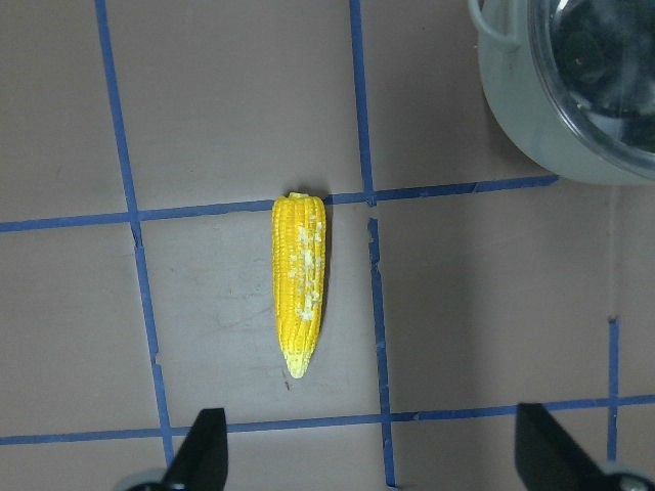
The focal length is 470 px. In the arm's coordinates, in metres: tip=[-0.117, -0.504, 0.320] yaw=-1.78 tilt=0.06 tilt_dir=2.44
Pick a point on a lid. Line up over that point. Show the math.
Lid: pixel (592, 45)
Where the gripper would land: (352, 252)
Error right in the picture ≈ 0.203 m
Error up in the picture ≈ 0.185 m
Picture right, in the arm's axes = (cos(yaw), sin(yaw)) = (cos(-1.78), sin(-1.78)) = (-0.208, -0.978)
Picture up, in the arm's axes = (-sin(yaw), cos(yaw)) = (0.978, -0.208)
Move = error right · picture right + error up · picture up = 0.203 · (-0.208, -0.978) + 0.185 · (0.978, -0.208) = (0.139, -0.237) m
Goal = tip + move = (-0.117, -0.504) + (0.139, -0.237) = (0.022, -0.741) m
Length of the move = √(0.139² + (-0.237)²) = 0.275 m
Lined up already (within 0.02 m)? 0.275 ≥ 0.02, so no
